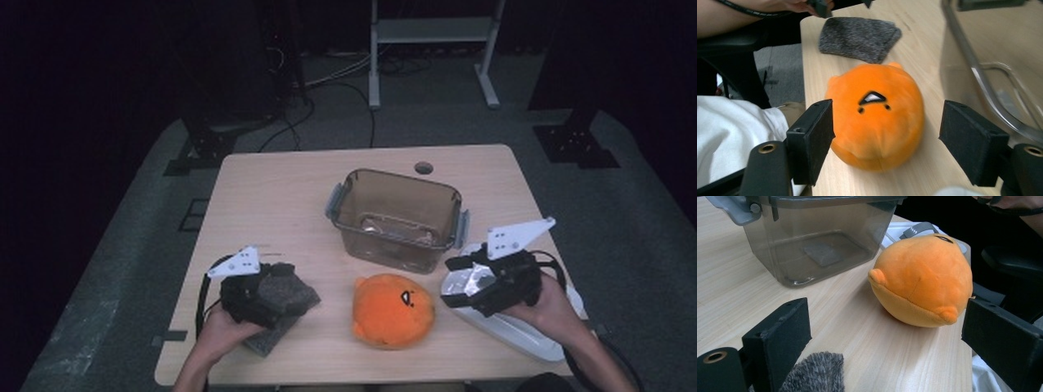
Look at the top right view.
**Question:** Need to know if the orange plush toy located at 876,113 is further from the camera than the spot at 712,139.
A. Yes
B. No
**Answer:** B

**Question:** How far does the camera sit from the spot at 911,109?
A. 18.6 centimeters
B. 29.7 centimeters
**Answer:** A

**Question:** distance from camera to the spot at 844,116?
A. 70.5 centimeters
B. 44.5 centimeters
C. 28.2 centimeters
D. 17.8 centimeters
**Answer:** D

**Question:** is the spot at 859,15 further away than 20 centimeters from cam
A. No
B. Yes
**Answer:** B

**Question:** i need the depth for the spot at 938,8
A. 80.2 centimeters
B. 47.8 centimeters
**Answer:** B

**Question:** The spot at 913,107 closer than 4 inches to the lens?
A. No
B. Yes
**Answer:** A

